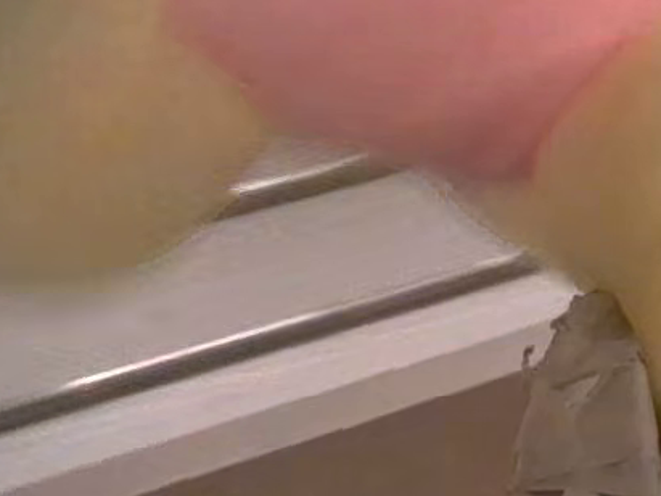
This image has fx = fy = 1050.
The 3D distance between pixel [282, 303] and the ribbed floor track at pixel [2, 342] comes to 73 millimeters.
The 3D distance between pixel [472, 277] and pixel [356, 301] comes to 35 millimeters.
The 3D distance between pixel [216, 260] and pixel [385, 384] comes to 61 millimeters.
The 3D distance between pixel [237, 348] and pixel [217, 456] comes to 34 millimeters.
